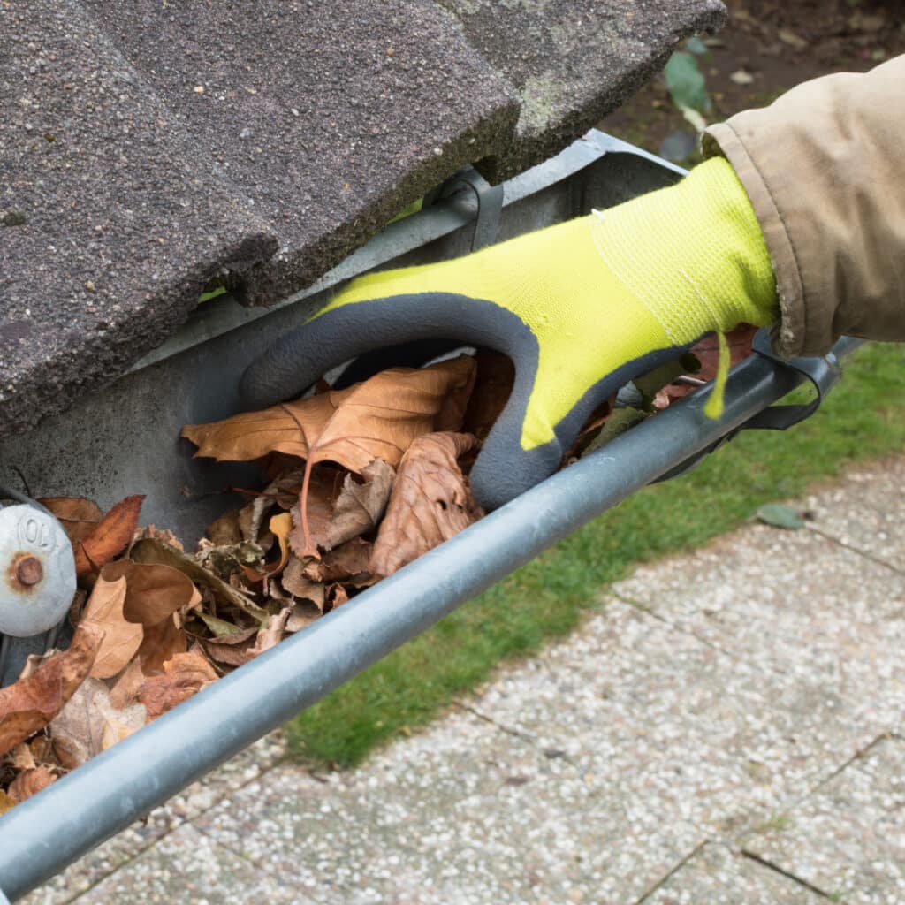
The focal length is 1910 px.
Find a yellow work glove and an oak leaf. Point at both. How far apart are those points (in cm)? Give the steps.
Yellow work glove: pixel (557, 314), depth ≈ 75.1 cm
Oak leaf: pixel (342, 418), depth ≈ 74.9 cm
Offset in the image plane ≈ 9.4 cm
Depth offset = 75.1 − 74.9 = 0.2 cm
Straight-line distance = √(offset in the image plane² + depth offset²) = √(9.4² + 0.2²) = 9.4 cm
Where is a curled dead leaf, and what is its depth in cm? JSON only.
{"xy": [424, 502], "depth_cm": 72.0}
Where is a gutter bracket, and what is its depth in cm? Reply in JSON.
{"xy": [777, 414], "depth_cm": 79.6}
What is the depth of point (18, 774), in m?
0.65
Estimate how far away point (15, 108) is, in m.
0.66
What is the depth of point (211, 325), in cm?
72.3
